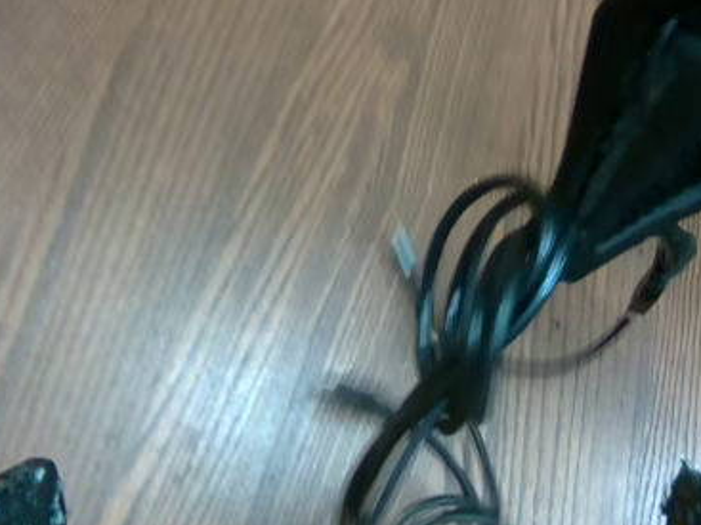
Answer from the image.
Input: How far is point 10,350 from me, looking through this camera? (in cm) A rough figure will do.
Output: I'd say 36 cm.
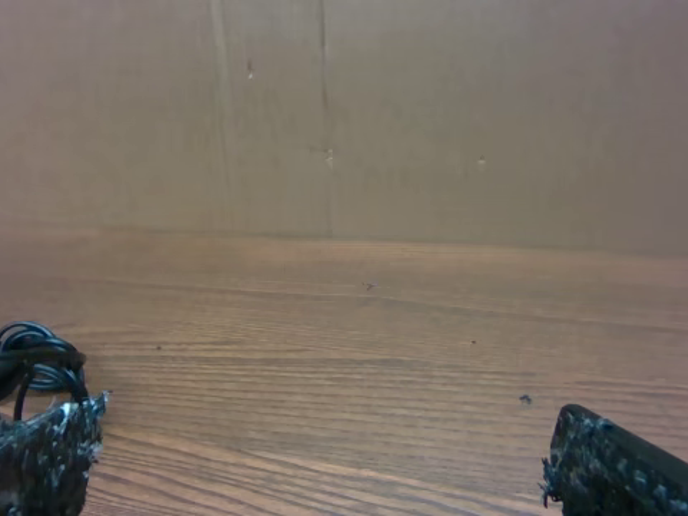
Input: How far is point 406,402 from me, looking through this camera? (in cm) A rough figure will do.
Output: I'd say 36 cm.
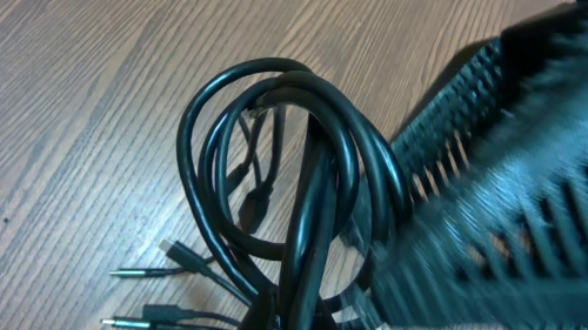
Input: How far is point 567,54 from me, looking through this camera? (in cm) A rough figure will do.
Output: I'd say 7 cm.
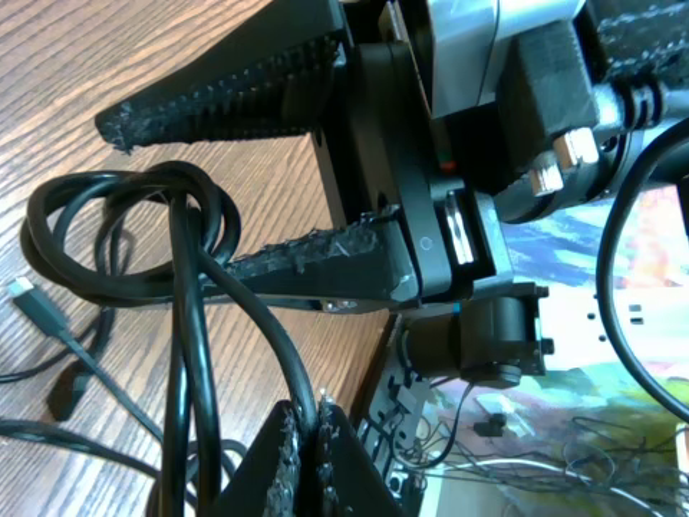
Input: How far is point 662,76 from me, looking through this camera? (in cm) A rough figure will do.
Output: I'd say 8 cm.
